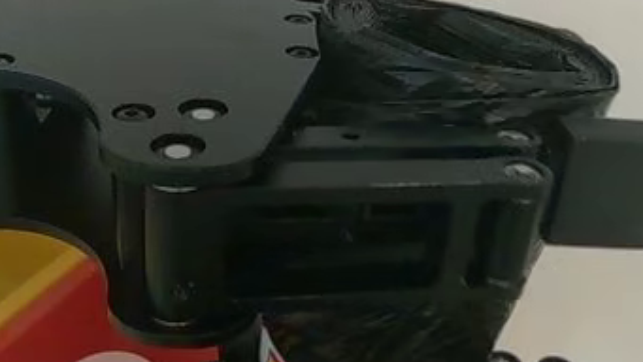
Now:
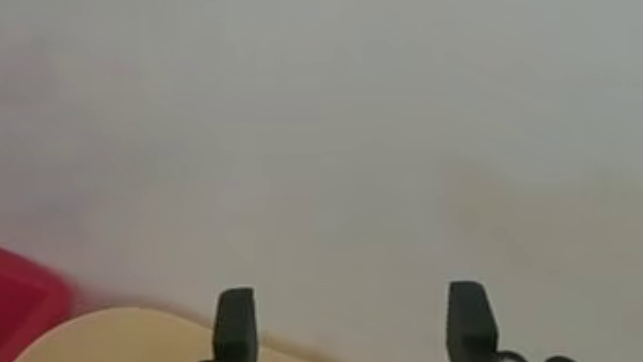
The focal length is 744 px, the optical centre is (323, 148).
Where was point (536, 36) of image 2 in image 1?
out of view
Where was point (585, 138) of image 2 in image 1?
out of view
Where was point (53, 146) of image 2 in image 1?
hidden
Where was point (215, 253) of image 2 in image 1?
out of view
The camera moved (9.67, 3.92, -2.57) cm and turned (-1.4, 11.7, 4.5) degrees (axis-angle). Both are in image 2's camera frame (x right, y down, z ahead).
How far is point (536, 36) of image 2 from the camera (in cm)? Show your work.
Match in image 1: out of view, so can't triangulate
Depth ≈ 24.7 cm
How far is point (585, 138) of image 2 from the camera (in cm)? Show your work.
Match in image 1: out of view, so can't triangulate
Depth ≈ 26.0 cm
